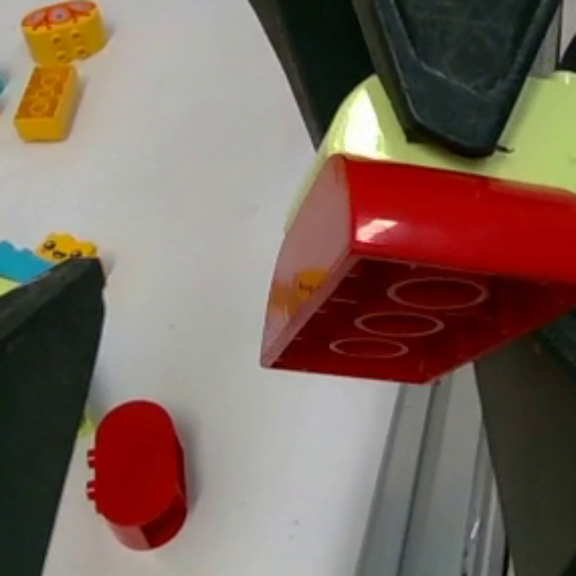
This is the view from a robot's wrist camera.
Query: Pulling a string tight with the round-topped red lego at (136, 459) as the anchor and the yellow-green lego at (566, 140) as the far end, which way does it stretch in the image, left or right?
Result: right
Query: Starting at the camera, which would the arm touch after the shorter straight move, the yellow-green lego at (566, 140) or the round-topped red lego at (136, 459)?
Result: the yellow-green lego
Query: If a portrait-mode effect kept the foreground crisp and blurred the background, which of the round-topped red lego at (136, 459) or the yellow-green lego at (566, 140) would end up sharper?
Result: the yellow-green lego
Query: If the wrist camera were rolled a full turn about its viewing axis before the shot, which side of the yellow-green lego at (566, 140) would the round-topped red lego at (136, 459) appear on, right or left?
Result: left
